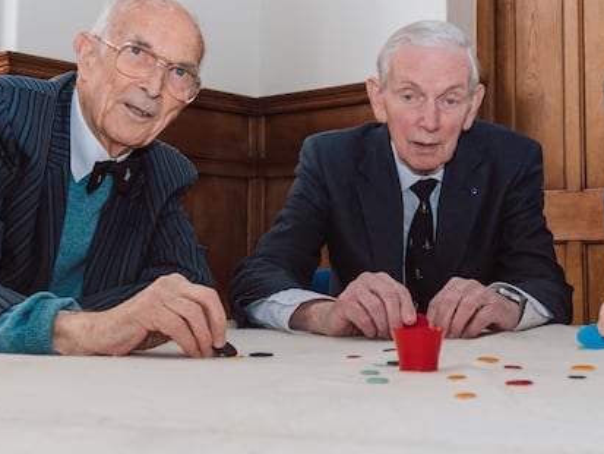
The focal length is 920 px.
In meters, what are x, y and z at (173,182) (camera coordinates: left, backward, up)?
(0.29, -2.08, 0.10)

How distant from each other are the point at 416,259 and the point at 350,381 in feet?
4.16

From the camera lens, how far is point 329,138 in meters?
2.52

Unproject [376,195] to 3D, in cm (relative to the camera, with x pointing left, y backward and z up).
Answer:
(-19, -237, 8)

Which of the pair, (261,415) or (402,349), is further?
(402,349)

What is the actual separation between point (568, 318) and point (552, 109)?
8.23ft

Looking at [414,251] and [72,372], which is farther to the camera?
[414,251]

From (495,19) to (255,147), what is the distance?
1564mm

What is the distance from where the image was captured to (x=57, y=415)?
35.4 inches

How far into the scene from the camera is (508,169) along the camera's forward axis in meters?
2.40

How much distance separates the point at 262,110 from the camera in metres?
5.32

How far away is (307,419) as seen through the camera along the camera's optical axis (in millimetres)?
859

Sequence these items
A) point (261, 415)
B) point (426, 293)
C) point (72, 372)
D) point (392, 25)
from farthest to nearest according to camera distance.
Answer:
point (392, 25) → point (426, 293) → point (72, 372) → point (261, 415)

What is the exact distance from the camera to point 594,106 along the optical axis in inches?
171

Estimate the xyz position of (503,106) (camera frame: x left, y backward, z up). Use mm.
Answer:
(-1037, -4620, 619)

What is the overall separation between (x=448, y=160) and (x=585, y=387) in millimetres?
1392

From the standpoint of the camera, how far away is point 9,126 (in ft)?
5.90

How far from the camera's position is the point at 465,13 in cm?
461

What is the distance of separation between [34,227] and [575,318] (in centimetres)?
319

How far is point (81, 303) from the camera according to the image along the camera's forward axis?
1.89m

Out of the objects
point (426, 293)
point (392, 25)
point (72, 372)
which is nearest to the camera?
point (72, 372)

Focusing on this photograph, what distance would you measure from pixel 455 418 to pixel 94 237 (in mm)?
1225

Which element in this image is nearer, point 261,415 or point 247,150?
point 261,415
